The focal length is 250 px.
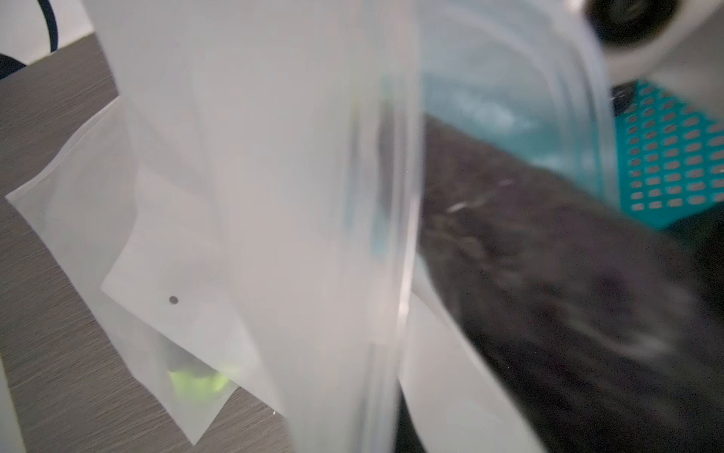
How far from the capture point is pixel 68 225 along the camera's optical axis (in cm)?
27.7

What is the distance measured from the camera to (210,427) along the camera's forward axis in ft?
0.87

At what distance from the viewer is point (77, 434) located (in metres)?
0.27

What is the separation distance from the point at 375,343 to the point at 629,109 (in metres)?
0.33

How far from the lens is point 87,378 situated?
0.890 ft

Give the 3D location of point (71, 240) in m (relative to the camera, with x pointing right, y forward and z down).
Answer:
(-0.326, 0.276, 0.024)

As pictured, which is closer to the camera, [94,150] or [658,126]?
[658,126]

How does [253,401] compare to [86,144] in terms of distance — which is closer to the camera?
[253,401]

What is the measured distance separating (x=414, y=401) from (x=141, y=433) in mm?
288

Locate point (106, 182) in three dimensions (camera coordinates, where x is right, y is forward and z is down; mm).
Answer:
(-297, 285, -36)

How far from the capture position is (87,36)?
0.31m

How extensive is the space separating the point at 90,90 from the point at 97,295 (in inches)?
8.95

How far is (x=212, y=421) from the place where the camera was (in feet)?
0.85

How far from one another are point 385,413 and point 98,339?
373 millimetres

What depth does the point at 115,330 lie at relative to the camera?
27.1 centimetres

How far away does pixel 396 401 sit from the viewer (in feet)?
0.22
